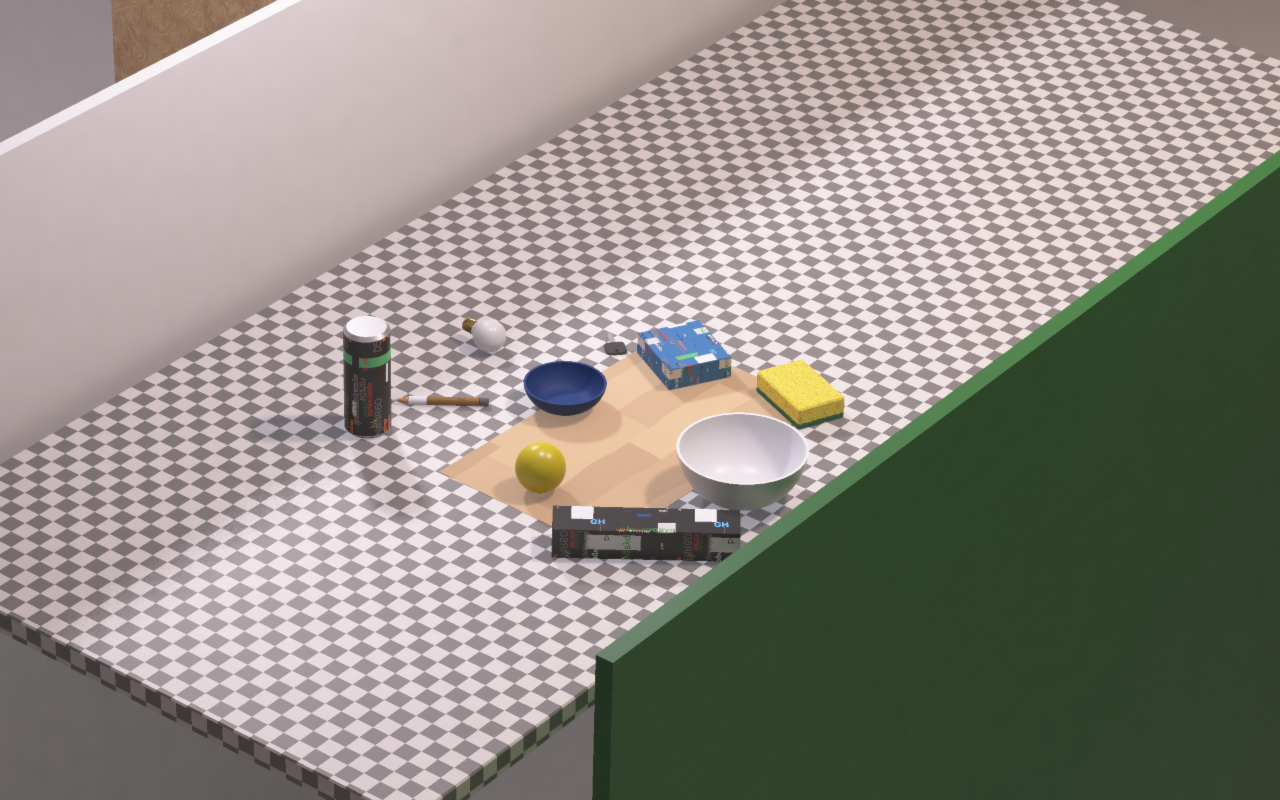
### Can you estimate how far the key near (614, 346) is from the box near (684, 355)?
0.10 metres

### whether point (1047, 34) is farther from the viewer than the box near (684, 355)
Yes

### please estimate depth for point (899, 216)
5.01 metres

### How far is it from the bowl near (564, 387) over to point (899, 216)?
0.59 metres

